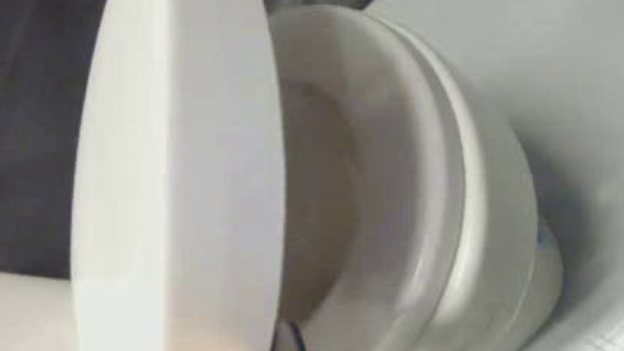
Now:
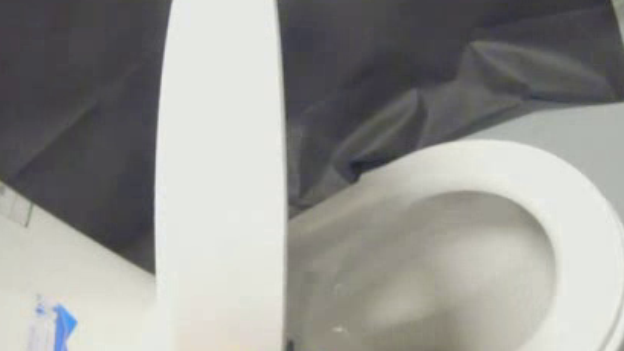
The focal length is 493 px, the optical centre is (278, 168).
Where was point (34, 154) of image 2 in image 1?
out of view
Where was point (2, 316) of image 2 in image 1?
out of view
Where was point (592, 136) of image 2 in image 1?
out of view
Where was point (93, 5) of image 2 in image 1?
out of view
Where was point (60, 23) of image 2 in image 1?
out of view
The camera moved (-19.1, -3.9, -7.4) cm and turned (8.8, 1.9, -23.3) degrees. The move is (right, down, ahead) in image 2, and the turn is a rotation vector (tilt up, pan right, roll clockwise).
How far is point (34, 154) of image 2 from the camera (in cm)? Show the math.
In image 1: out of view, so can't triangulate
Depth ≈ 95.9 cm
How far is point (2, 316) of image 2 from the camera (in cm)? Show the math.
In image 1: out of view, so can't triangulate
Depth ≈ 37.6 cm
